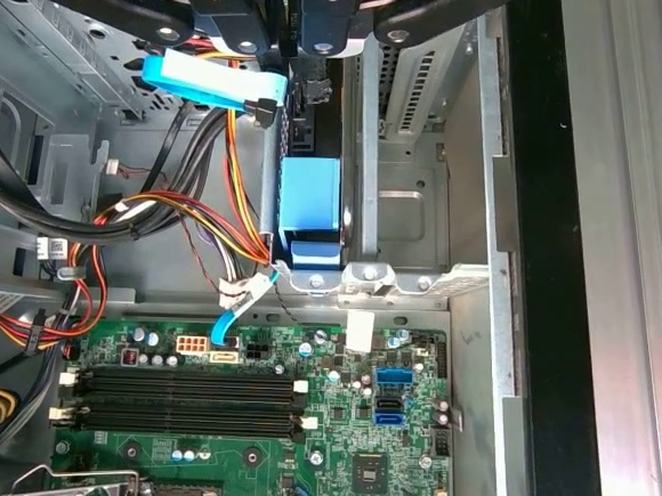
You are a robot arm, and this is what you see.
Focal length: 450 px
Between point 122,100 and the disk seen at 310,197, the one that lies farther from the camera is point 122,100.
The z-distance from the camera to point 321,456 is 28 cm.
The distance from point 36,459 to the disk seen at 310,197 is 27 cm.
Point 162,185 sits 32 cm from the camera.
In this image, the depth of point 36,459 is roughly 29 cm.
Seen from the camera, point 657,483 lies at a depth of 29 cm.
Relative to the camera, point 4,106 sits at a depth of 29 cm.
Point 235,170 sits 26 cm from the camera.
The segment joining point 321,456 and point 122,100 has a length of 26 cm.
